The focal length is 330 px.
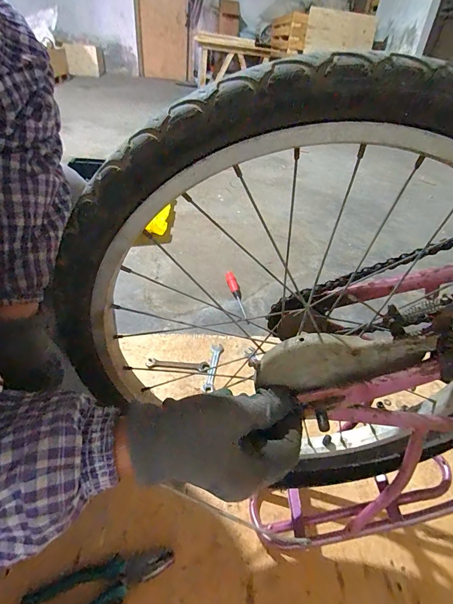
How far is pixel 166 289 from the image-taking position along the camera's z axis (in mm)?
1049

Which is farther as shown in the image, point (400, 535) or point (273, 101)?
point (400, 535)

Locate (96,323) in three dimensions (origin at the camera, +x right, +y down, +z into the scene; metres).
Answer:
(-0.118, 0.018, 0.304)

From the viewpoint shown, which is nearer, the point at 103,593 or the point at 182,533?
the point at 103,593

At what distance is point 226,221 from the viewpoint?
148.2cm

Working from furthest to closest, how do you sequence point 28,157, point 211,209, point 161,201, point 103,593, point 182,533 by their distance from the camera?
1. point 211,209
2. point 182,533
3. point 103,593
4. point 28,157
5. point 161,201

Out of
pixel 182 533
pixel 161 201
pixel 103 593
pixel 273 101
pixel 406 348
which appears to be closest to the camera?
pixel 273 101

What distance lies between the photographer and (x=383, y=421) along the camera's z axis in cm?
29.6

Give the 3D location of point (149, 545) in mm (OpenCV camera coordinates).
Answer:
(-115, 367, 509)

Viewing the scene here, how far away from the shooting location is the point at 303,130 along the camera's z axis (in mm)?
200

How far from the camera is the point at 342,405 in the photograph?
281 mm

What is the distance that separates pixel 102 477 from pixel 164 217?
116.9cm

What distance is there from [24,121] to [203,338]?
628 mm

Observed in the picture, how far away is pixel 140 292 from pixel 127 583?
72.4 cm

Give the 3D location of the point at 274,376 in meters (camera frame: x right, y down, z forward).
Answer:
(0.043, 0.063, 0.285)

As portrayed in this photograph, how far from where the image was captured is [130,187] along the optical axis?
22.3cm

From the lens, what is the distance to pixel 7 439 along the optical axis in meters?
0.224

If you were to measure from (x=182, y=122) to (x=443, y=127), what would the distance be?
162 mm

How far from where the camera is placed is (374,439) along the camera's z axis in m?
0.427

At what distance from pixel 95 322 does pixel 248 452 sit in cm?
17.5

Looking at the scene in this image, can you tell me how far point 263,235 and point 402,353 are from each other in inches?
44.93

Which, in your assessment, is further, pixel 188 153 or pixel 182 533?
pixel 182 533

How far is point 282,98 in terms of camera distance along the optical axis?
0.618ft
